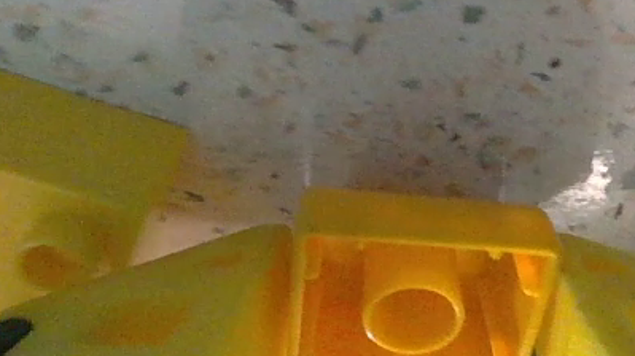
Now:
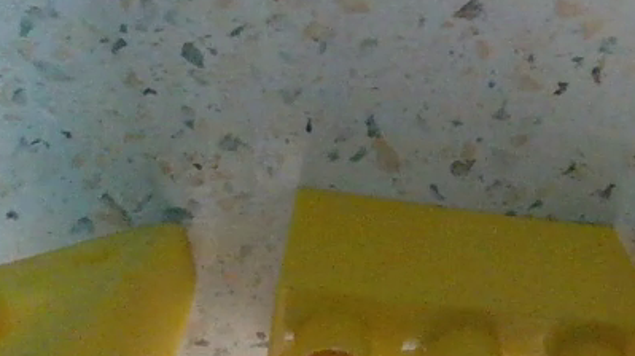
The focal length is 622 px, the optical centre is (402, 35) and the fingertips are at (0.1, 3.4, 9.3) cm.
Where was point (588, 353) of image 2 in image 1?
[55, 223]
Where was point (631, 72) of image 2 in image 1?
out of view
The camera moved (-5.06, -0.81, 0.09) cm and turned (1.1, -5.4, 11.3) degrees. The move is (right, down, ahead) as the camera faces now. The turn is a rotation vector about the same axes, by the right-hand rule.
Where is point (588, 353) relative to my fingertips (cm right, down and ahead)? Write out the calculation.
In image 1: (55, 223)
Lens distortion: small
Corrected for the turn = (55, 223) rotated by (-1.1, 5.4, -11.3) degrees = (168, 284)
Parallax in x = 168 - 588 = -420 px
Pixels from centre = 168 - 402 = -234 px
Depth = (focal length * move right - pixels from centre * move ahead) / parallax = (622 * (-5.06) - (-234) * 0.09) / (-420) = (-3147.32 - (-21.06)) / (-420) = -3126.26 / (-420) = 7.4 cm
Right of the camera = (x - centre x) * depth / focal length = (588 - 402) * 7.4 / 622 = 2.2 cm
Down from the camera = (y - centre y) * depth / focal length = (353 - 35) * 7.4 / 622 = 3.8 cm
Offset = (right, down, depth) - fingertips = (2.2, 3.8, 7.4) - (0.1, 3.4, 9.3) = (2.1, 0.4, -1.9) cm
Between the fingers? maybe
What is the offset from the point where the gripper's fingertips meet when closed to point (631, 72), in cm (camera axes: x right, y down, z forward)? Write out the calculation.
In image 1: out of view, so can't triangulate
Depth ≈ 8.2 cm
Right of the camera = (x - centre x) * depth / focal length = (631 - 402) * 8.2 / 622 = 3.0 cm
Down from the camera = (y - centre y) * depth / focal length = (72 - 35) * 8.2 / 622 = 0.5 cm
Offset = (right, down, depth) - fingertips = (3.0, 0.5, 8.2) - (0.1, 3.4, 9.3) = (2.9, -2.9, -1.1) cm
Between the fingers? no
